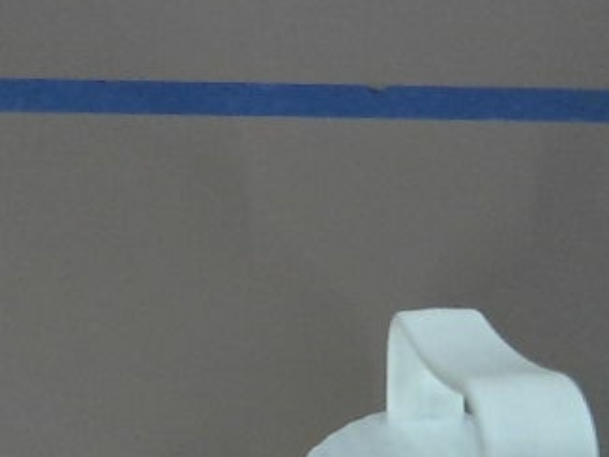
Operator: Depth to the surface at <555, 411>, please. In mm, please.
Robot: 143 millimeters
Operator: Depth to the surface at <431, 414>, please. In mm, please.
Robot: 193 millimeters
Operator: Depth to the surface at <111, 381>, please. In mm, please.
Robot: 268 millimeters
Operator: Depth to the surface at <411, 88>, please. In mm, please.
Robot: 271 millimeters
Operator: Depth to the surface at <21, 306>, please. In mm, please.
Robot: 265 millimeters
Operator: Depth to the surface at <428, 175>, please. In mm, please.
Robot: 274 millimeters
